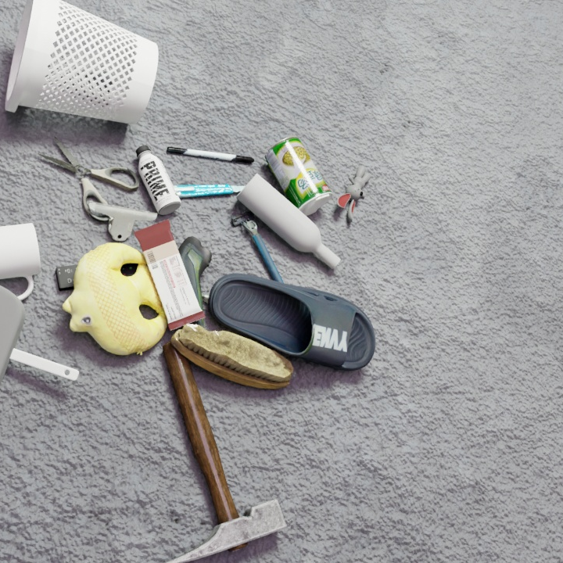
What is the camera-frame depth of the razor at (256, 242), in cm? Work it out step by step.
Edges: (236, 215), (283, 282)
True span across the view ≈ 13.1 cm
Apparent span = √((283 − 236)² + (282 − 215)²) = 82 px
Focal length ≈ 720 px
Depth = focal length × true span / apparent span = 720 × 13.1 / 82 = 115.0 cm
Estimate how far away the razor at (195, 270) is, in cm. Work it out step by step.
Edges: (185, 238), (206, 326)
True span across the view ≈ 13.7 cm
Apparent span = √((206 − 185)² + (326 − 238)²) = 90 px
Depth = focal length × true span / apparent span = 720 × 13.7 / 90 = 109.6 cm
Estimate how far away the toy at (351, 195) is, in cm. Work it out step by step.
Edges: (369, 173), (346, 220)
True span across the view ≈ 9.1 cm
Apparent span = √((369 − 346)² + (220 − 173)²) = 52 px
Depth = focal length × true span / apparent span = 720 × 9.1 / 52 = 126.0 cm
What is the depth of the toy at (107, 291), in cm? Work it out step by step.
Edges: (114, 242), (114, 354)
True span across the view ≈ 16.3 cm
Apparent span = 354 − 242 = 112 px
Depth = focal length × true span / apparent span = 720 × 16.3 / 112 = 104.8 cm
